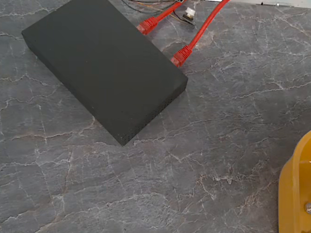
The true width of the black slab @ 105,64 is 101 millimetres.
At full length, the black slab @ 105,64 measures close to 161 millimetres.
The distance between the camera and the black slab @ 105,64 comes out to 337 millimetres.
